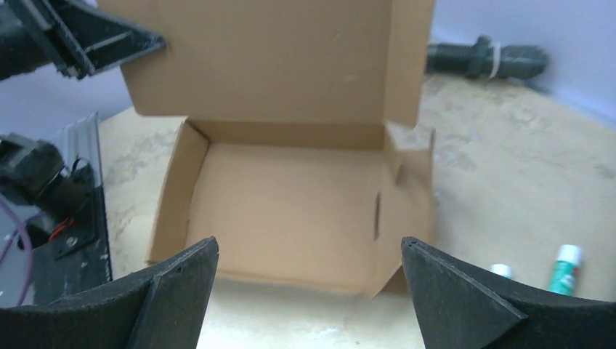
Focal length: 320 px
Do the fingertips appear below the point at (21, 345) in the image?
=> No
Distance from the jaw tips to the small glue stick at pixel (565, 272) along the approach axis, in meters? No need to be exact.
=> Approximately 0.07 meters
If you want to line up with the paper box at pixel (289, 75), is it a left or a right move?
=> Left
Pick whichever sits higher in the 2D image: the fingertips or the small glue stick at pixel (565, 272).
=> The fingertips
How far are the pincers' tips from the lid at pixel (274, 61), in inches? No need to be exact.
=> Approximately 10 inches
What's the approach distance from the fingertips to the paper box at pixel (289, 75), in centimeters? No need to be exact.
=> Approximately 25 centimeters
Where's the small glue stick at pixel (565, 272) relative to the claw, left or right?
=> Right
